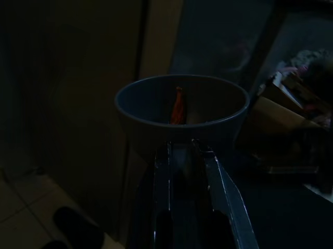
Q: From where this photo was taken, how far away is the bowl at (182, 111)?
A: 0.164 m
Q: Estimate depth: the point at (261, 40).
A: 0.815 m
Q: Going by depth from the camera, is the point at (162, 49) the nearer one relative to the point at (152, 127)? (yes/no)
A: no
